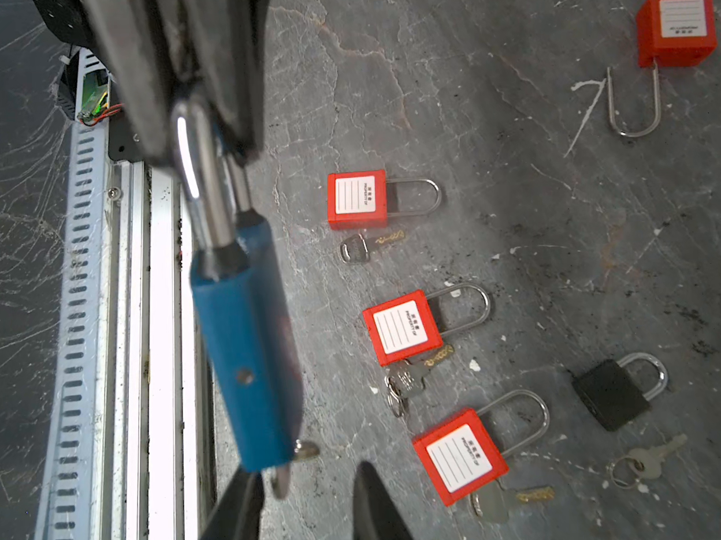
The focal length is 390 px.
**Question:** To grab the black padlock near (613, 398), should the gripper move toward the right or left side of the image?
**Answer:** right

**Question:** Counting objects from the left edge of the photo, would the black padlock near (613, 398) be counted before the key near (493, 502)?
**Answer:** no

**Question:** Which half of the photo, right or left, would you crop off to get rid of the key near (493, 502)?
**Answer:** right

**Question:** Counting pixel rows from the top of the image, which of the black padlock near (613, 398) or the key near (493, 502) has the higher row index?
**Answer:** the key

